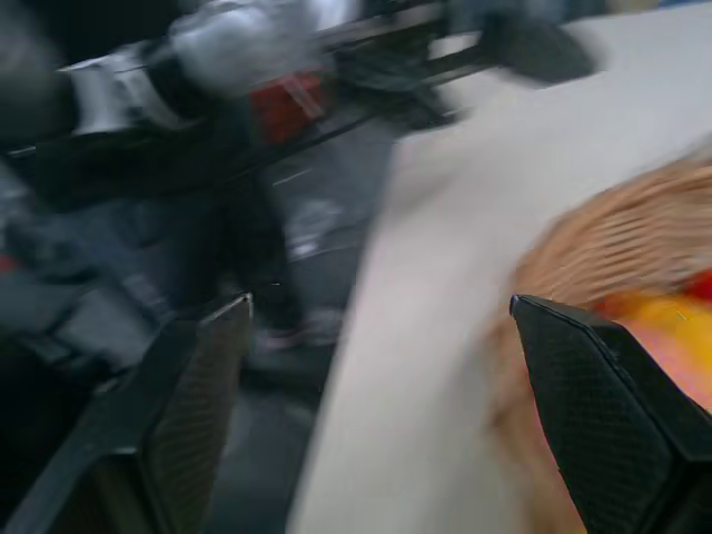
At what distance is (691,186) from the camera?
192mm

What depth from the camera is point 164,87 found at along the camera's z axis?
0.28 m

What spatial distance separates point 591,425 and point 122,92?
1.035 ft

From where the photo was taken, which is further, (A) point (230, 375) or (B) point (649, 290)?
(B) point (649, 290)

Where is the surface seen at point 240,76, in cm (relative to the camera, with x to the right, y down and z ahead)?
(-6.9, -12.0, 27.6)

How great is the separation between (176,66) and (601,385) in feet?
0.97

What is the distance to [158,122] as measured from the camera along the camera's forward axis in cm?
30.1

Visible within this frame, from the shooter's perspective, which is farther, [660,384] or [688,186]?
[688,186]

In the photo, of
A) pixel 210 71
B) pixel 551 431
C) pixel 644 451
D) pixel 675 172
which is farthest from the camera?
pixel 210 71

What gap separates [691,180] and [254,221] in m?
0.73

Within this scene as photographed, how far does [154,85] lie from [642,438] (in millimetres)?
315

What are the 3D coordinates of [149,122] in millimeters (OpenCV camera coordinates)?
(-139, -99, 301)

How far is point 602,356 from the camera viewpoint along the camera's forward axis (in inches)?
2.72

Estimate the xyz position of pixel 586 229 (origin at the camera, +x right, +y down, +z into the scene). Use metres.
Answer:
(0.097, -0.015, 0.179)

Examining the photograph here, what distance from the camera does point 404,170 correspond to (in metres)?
0.41

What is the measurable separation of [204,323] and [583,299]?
184mm

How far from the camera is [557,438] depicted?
0.08 meters

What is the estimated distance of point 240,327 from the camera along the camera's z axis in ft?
0.32

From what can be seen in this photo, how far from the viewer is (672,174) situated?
19.0 cm

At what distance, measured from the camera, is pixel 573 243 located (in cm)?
17.8

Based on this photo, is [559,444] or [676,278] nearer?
[559,444]

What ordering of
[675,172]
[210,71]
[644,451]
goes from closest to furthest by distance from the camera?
[644,451] → [675,172] → [210,71]
